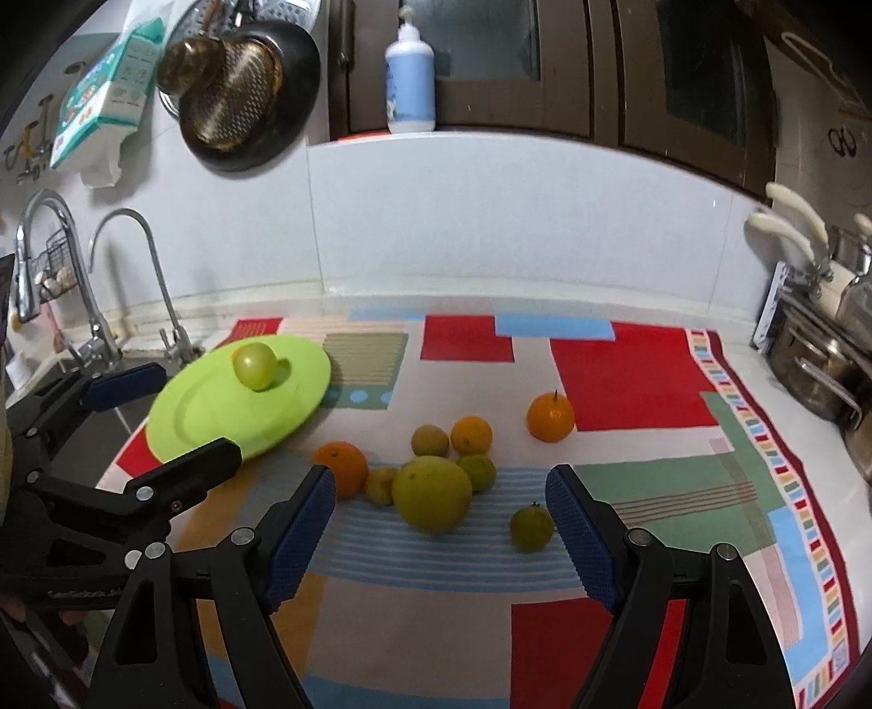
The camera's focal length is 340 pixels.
(1) If the items were listed from top to bottom as they appear in the image, would the soap bottle at (419, 89) come before the big yellow-green fruit at (431, 488)?
Solution: yes
(2) If a horizontal line swept up the image from its bottom edge, which would it touch first, the big yellow-green fruit at (431, 488) or the soap bottle at (419, 89)?
Solution: the big yellow-green fruit
